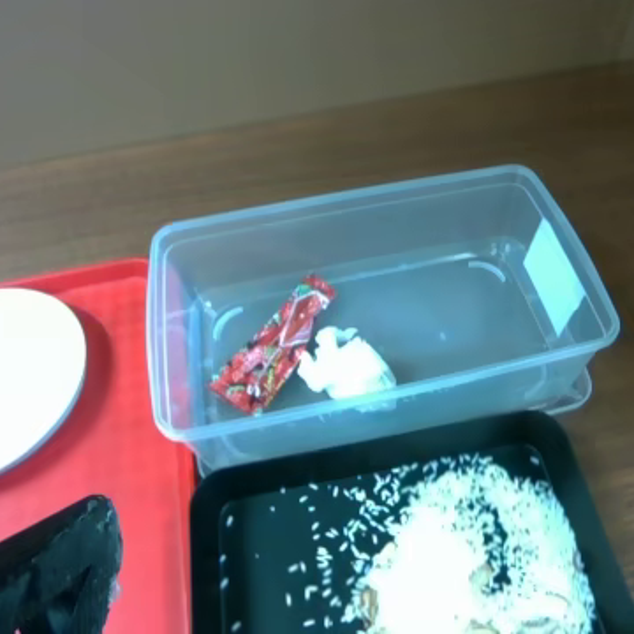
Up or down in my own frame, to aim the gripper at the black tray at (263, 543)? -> It's down.
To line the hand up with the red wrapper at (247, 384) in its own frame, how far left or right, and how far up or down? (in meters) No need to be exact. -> It's 0.12 m left and 0.17 m down.
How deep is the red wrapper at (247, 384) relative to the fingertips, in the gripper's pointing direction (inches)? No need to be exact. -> That'd be 13 in.
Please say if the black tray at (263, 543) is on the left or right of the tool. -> It's left for the black tray at (263, 543).
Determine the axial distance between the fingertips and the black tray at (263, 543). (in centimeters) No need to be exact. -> 23 cm forward.
